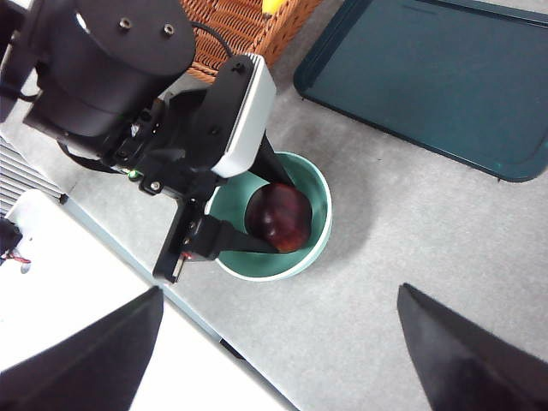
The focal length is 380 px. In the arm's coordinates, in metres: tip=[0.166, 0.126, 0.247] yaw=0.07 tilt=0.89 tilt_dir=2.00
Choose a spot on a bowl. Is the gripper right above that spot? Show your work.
Bowl: pixel (322, 193)
Going straight down, the gripper lands at: (390, 354)
Error right in the picture: about -0.034 m
Error up in the picture: about 0.126 m
Picture right, in the arm's axes = (cos(yaw), sin(yaw)) = (cos(0.07), sin(0.07)) = (0.998, 0.070)
Picture up, in the arm's axes = (-sin(yaw), cos(yaw)) = (-0.070, 0.998)
Move = error right * picture right + error up * picture up = -0.034 * (0.998, 0.070) + 0.126 * (-0.070, 0.998) = (-0.043, 0.123) m
Goal = tip + move = (0.166, 0.126) + (-0.043, 0.123) = (0.123, 0.249) m
Distance to move = sqrt((-0.043)^2 + 0.123^2) = 0.130 m
Lined up (within 0.02 m)? 0.130 >= 0.02, so no
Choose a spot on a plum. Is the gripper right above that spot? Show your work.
Plum: pixel (278, 215)
Going straight down, the gripper lands at: (390, 354)
Error right in the picture: about -0.063 m
Error up in the picture: about 0.099 m
Picture right, in the arm's axes = (cos(yaw), sin(yaw)) = (cos(0.07), sin(0.07)) = (0.998, 0.070)
Picture up, in the arm's axes = (-sin(yaw), cos(yaw)) = (-0.070, 0.998)
Move = error right * picture right + error up * picture up = -0.063 * (0.998, 0.070) + 0.099 * (-0.070, 0.998) = (-0.070, 0.094) m
Goal = tip + move = (0.166, 0.126) + (-0.070, 0.094) = (0.096, 0.220) m
Distance to move = sqrt((-0.070)^2 + 0.094^2) = 0.117 m
Lined up (within 0.02 m)? 0.117 >= 0.02, so no
